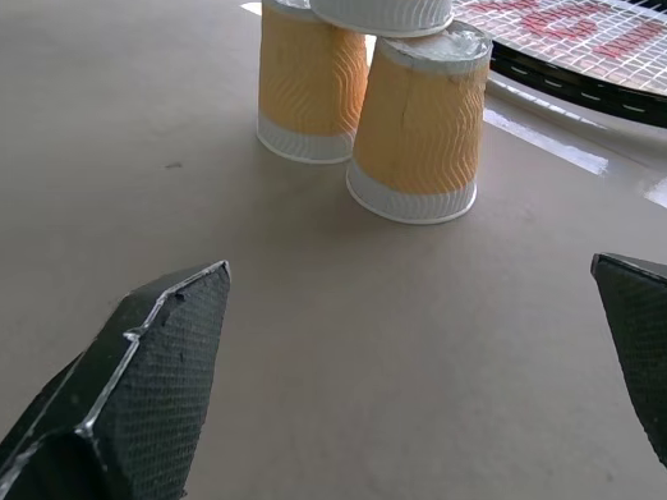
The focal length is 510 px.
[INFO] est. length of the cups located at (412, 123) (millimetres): 89
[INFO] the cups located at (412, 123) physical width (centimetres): 5.9
